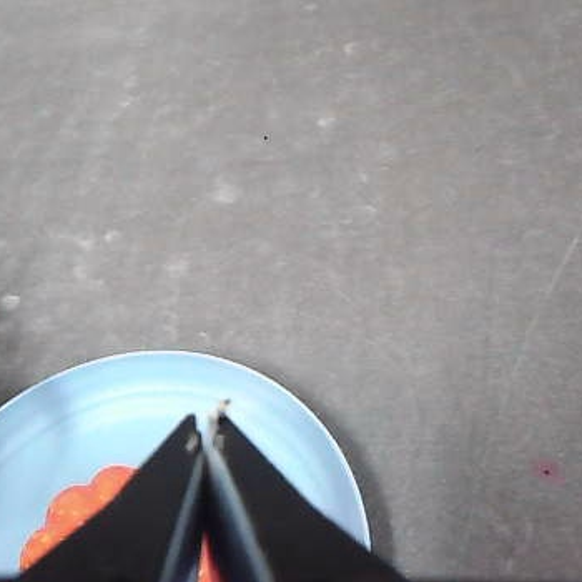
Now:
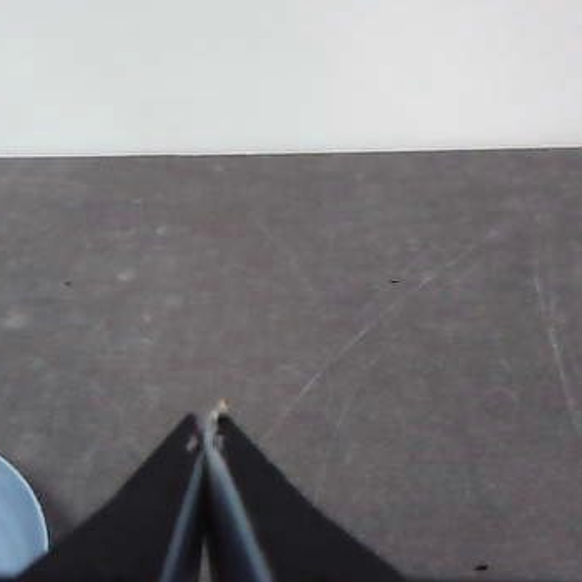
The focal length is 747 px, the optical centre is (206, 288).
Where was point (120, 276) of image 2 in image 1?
[320, 122]
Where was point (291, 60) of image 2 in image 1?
out of view
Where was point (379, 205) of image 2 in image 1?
out of view
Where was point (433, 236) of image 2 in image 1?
out of view
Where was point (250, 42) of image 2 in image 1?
out of view
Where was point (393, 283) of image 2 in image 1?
out of view
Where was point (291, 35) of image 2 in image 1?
out of view
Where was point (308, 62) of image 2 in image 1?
out of view
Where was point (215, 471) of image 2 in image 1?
on the gripper
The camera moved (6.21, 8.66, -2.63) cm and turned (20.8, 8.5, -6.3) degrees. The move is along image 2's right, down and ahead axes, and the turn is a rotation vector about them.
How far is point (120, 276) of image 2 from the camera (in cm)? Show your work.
In image 1: (320, 122)
Lens distortion: small
Corrected for the turn = (320, 122) rotated by (-20.8, -8.5, 6.3) degrees = (209, 404)
Parallax in y = 404 - 276 = 128 px
Pixels from centre = 404 - 288 = 116 px
Depth = (focal length · move down - pixels from centre · move ahead) / parallax = (747 · 8.66 - 116 · (-2.63)) / 128 = (6469.02 - (-305.08)) / 128 = 6774.1 / 128 = 52.9 cm
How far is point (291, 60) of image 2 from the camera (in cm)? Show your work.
In image 1: out of view, so can't triangulate
Estimated depth ≈ 72.8 cm
